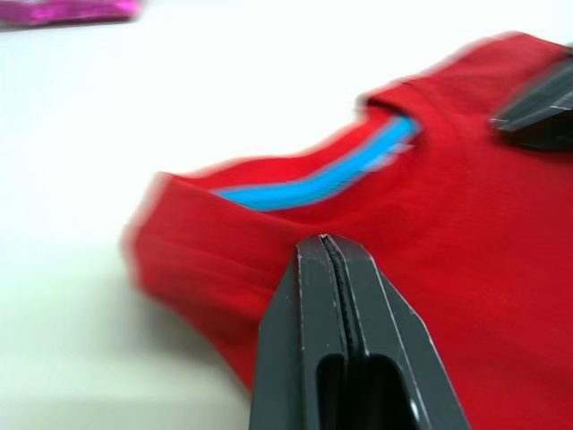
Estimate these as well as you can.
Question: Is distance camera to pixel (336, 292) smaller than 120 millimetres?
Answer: yes

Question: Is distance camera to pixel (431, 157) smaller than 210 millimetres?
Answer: yes

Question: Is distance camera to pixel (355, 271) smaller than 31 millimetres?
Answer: no

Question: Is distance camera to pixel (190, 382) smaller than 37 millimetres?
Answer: no

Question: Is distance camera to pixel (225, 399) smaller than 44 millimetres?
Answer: no

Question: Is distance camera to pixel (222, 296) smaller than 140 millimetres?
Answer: yes

